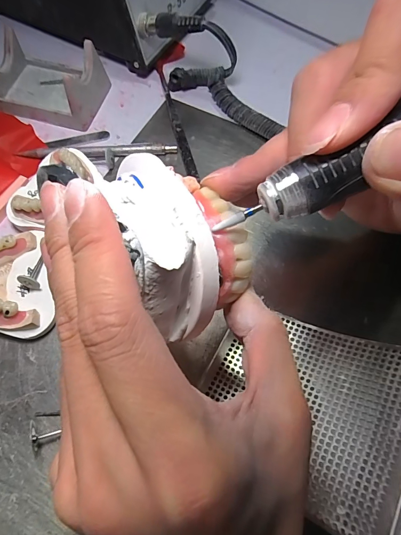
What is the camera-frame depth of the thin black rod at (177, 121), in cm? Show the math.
Edge pixels: (157, 64), (196, 179)
Real size parallel to the image plane ≈ 11.0 cm
Size in the image = √((196 - 157)² + (179 - 64)²) = 121 px
Focal length ≈ 320 px
Depth = focal length × real size / size in the image = 320 × 11.0 / 121 = 29.1 cm
